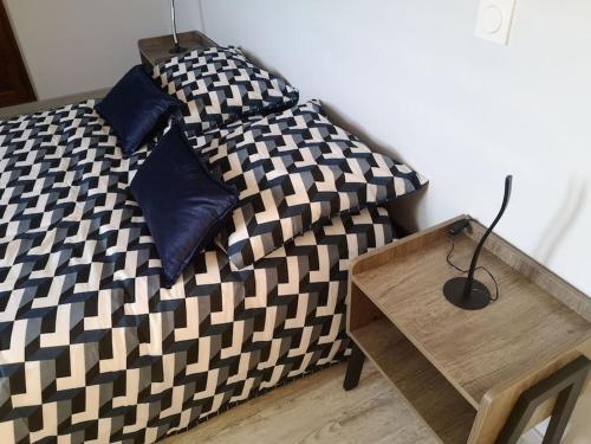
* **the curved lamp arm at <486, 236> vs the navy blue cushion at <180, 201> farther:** the navy blue cushion
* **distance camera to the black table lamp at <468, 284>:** 1.8 metres
